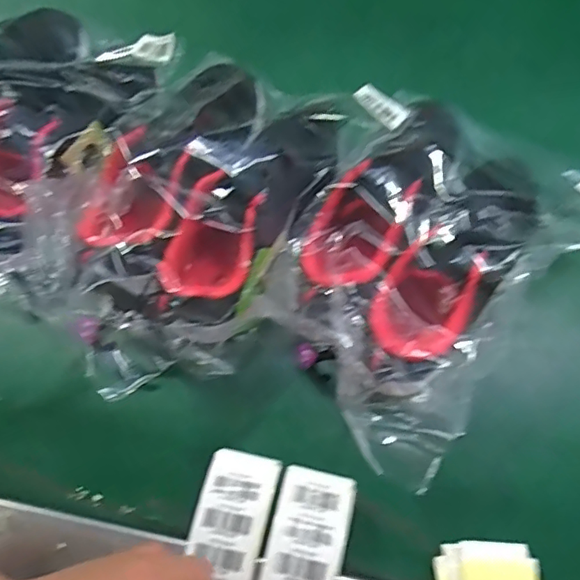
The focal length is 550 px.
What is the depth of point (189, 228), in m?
0.403
